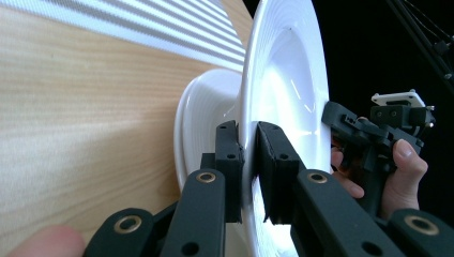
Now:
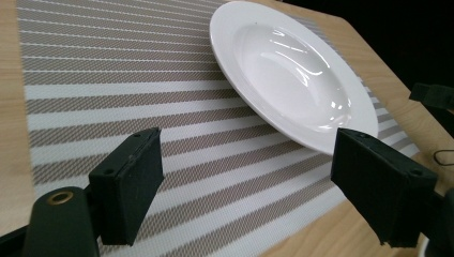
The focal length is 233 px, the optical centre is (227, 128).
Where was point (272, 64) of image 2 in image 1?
out of view
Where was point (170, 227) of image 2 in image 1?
out of view
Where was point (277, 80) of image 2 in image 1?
out of view
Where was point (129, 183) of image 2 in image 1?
on the gripper
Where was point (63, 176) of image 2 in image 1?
out of view
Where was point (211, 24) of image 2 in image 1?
out of view
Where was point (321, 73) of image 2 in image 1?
out of view
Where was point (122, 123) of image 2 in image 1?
out of view
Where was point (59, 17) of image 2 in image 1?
out of view
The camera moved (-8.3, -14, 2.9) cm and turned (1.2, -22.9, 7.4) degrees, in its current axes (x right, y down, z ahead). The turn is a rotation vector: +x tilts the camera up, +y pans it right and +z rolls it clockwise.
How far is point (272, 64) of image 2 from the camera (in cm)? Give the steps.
In image 1: out of view, so can't triangulate
Depth by eye ≈ 28.4 cm
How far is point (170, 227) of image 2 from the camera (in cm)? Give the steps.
In image 1: out of view, so can't triangulate
Depth by eye ≈ 13.9 cm
